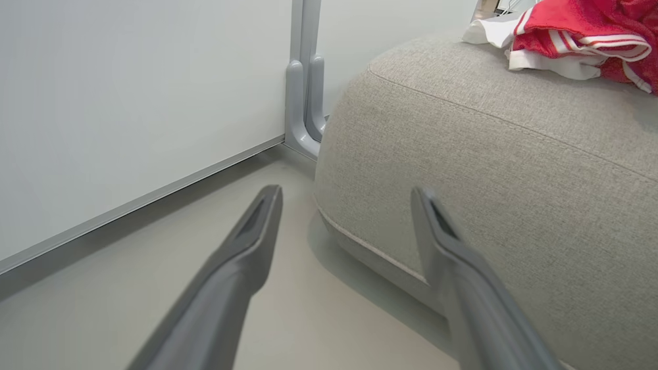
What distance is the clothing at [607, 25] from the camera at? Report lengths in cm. approximately 29.4 cm
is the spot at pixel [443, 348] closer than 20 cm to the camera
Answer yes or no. no
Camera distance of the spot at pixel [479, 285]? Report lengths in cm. approximately 7.1 cm
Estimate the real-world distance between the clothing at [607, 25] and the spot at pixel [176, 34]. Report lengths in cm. approximately 49.7 cm
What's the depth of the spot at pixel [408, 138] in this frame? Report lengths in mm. approximately 336 mm
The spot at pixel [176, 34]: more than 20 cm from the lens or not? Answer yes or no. yes
